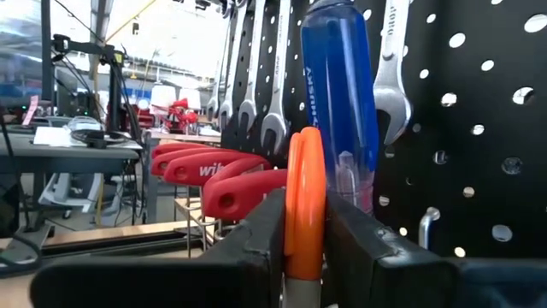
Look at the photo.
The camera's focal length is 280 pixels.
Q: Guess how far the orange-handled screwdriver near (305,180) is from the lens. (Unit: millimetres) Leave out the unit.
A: 91
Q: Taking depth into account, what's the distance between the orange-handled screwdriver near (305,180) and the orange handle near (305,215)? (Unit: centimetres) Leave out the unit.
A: 1
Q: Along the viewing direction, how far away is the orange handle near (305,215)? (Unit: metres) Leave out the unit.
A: 0.09
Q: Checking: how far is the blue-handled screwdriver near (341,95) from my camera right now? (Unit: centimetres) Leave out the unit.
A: 11
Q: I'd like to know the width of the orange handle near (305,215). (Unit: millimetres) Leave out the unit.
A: 13
